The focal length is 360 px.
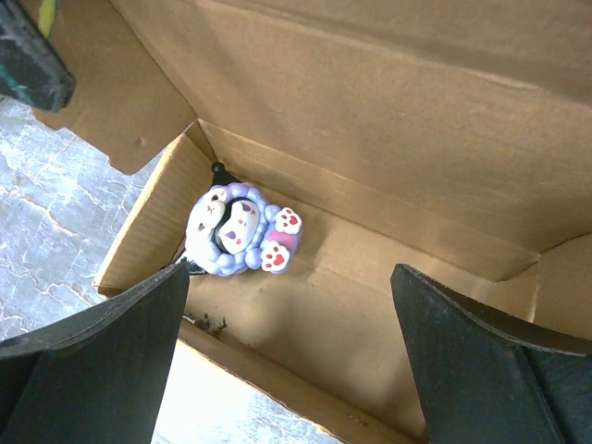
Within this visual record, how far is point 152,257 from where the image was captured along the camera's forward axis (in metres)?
0.20

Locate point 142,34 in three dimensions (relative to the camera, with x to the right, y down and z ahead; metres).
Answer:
(-0.055, -0.069, 0.130)

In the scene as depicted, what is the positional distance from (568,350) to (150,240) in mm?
183

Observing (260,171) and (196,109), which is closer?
(196,109)

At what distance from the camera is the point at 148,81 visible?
147 millimetres

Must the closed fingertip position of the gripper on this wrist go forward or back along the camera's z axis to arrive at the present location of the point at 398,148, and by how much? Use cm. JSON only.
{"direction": "back", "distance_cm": 2.6}

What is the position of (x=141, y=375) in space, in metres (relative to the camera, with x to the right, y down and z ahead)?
(-0.045, 0.044, 0.105)

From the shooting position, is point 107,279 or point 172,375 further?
point 172,375

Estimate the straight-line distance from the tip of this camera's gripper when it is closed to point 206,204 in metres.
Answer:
0.06

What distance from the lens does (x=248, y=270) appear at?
0.21m

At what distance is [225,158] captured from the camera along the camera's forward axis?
0.21m

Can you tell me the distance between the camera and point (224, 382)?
0.653 feet

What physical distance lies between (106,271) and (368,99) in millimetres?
145

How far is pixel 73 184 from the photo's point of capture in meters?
0.25

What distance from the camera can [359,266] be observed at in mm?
202

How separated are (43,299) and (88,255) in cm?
4.0

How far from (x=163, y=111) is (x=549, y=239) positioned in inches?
6.53

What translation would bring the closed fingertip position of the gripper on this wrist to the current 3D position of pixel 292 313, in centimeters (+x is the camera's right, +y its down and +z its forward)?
(0.1, 3.0, 5.3)

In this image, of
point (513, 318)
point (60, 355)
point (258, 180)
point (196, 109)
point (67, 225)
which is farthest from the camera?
point (67, 225)

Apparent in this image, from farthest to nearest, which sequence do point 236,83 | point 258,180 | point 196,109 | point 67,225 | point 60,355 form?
point 67,225 > point 258,180 > point 196,109 > point 236,83 > point 60,355

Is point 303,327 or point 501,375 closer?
point 501,375

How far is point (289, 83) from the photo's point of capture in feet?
0.39

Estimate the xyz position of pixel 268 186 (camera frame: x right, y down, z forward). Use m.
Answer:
(-0.016, -0.022, 0.222)

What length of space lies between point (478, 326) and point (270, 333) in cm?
13.3

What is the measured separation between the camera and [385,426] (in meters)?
0.18

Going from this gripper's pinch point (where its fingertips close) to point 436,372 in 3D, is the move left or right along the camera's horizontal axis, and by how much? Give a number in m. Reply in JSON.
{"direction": "right", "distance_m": 0.044}
